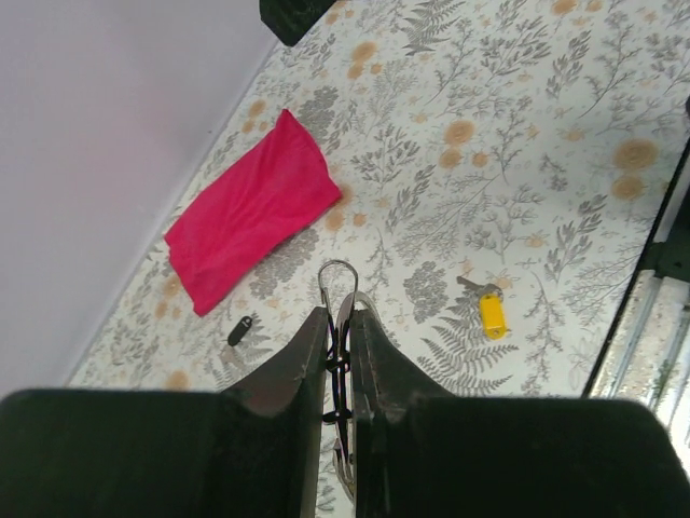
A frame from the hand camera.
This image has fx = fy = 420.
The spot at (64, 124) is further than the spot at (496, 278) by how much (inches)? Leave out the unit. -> 6.4
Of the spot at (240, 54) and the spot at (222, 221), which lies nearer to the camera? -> spot at (222, 221)
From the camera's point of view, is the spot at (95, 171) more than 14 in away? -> yes
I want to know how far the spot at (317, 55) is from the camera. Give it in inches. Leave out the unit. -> 29.9
